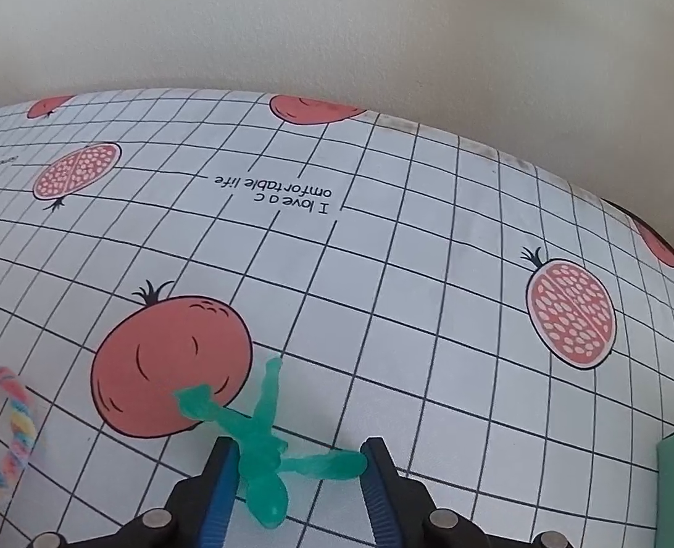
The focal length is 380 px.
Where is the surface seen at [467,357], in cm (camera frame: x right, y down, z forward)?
(5.6, 3.3, 15.1)

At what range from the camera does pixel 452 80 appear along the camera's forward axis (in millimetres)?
285

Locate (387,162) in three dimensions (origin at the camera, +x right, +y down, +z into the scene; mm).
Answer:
(31, -69, 225)

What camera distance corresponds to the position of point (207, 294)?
159 millimetres

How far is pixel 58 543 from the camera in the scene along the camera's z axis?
0.046 meters

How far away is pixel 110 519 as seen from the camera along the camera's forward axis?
0.097m

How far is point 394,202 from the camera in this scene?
20.4cm

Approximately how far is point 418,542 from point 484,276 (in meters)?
0.139

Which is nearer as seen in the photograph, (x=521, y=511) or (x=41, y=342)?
(x=521, y=511)

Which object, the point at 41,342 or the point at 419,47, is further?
the point at 419,47

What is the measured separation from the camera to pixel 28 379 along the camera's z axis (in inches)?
4.94

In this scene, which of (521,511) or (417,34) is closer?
(521,511)

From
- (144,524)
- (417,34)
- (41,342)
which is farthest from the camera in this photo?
(417,34)

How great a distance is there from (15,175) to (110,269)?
176 mm

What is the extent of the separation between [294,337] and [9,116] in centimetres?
44.6

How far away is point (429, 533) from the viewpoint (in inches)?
2.57

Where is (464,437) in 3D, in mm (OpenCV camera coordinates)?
(51, 60, 130)

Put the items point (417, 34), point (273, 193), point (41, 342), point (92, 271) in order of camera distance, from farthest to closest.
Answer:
point (417, 34) > point (273, 193) > point (92, 271) > point (41, 342)

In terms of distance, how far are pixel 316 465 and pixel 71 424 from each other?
0.103 meters

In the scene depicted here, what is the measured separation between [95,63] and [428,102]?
37.2cm

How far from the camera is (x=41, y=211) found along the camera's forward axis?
191 millimetres

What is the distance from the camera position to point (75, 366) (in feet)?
0.435

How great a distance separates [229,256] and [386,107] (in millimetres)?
231
